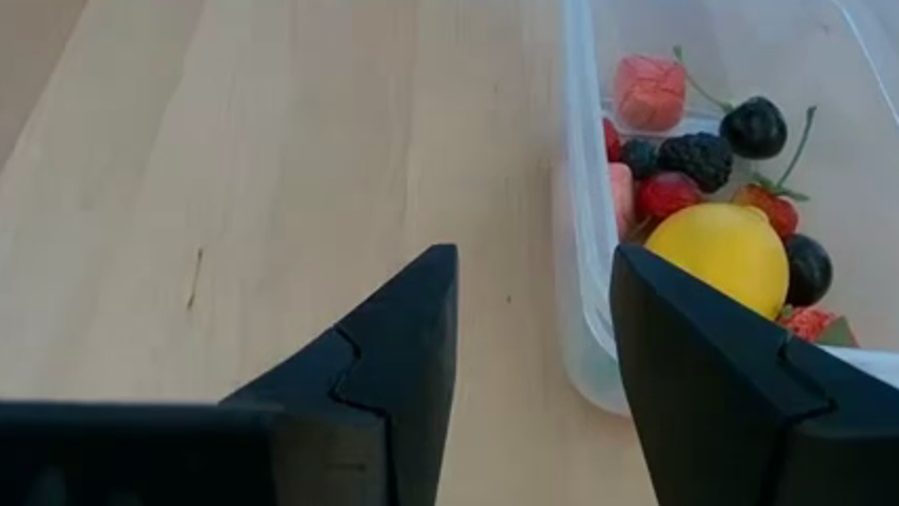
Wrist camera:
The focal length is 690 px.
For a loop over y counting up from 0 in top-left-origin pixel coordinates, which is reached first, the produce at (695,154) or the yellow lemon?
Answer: the produce
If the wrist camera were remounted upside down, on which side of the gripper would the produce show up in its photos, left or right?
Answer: left
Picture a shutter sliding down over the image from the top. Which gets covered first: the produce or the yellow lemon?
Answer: the produce
